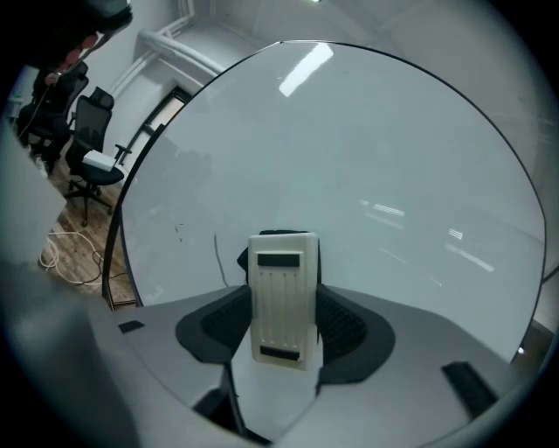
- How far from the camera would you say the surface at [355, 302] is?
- Around 60mm.
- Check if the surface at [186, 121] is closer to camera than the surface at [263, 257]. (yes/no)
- No
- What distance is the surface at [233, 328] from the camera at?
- It's about 69mm away.
